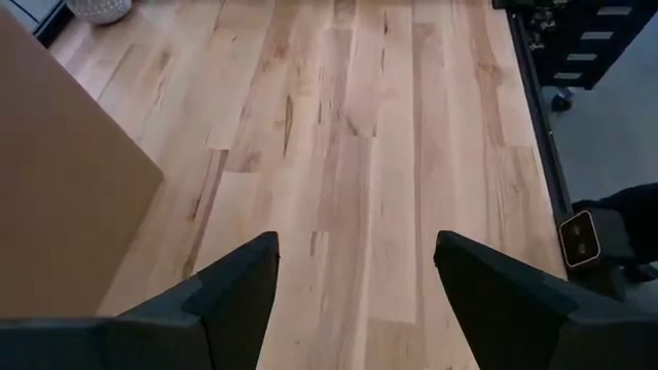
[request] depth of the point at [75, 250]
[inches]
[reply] 11.6
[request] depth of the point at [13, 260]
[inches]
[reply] 9.6
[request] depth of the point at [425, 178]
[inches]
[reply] 14.6
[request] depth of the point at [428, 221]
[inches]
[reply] 13.6
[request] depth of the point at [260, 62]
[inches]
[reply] 18.9
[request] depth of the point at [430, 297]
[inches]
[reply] 12.2
